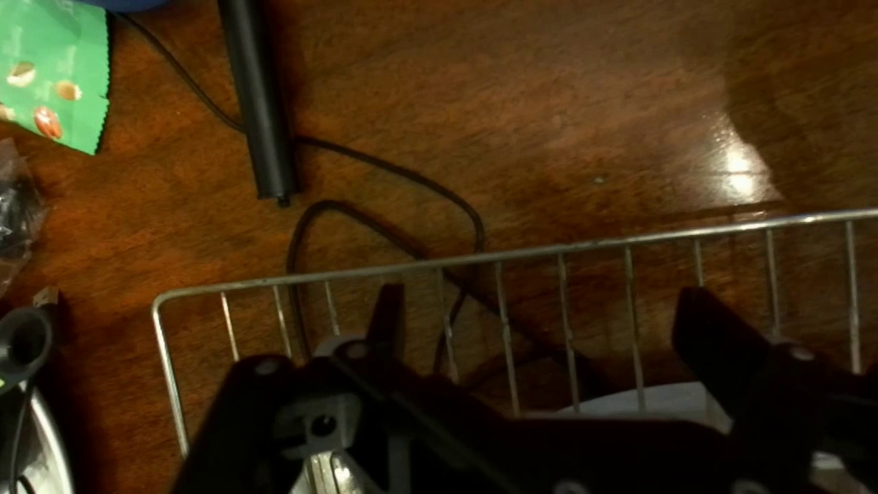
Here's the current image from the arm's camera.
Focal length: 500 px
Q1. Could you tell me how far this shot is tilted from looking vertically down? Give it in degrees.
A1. Roughly 13 deg.

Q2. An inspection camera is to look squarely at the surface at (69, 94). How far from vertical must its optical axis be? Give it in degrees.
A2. Roughly 23 deg.

